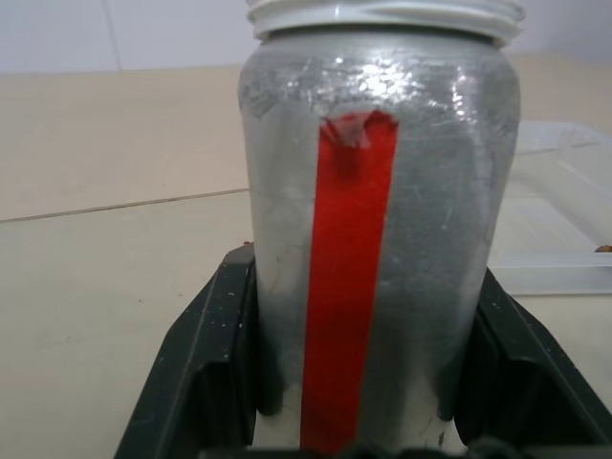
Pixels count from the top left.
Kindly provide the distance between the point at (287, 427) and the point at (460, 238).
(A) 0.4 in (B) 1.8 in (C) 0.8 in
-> B
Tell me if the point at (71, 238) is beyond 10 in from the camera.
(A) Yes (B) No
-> B
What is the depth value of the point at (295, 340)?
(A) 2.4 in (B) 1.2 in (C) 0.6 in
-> A
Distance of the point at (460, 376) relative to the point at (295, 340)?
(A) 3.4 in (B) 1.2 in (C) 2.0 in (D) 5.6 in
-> B
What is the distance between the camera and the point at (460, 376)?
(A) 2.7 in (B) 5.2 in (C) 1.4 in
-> A
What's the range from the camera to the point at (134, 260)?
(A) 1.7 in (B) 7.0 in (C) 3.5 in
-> B
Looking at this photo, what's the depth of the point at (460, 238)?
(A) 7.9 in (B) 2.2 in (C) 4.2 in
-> B
